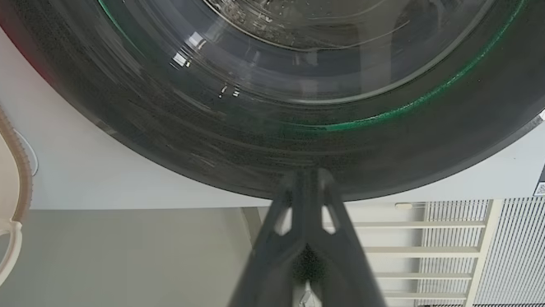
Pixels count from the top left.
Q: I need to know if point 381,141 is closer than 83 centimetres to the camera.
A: yes
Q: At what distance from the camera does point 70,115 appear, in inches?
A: 16.9 inches
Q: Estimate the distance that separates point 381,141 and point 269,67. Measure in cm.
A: 12.1 centimetres
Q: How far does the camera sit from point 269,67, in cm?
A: 36.6 centimetres
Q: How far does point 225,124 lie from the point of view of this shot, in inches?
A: 14.7 inches
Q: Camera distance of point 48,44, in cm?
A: 32.9 centimetres
